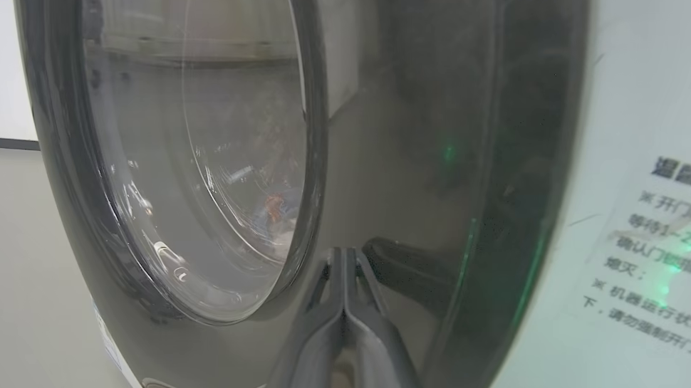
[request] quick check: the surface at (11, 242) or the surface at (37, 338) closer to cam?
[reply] the surface at (37, 338)
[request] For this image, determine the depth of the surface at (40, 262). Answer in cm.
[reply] ~72.1 centimeters
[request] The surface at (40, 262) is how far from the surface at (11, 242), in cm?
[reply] ~13.0 centimeters
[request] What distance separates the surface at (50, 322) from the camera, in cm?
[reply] ~58.7 centimeters
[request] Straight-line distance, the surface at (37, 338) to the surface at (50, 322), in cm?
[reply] ~3.7 centimeters
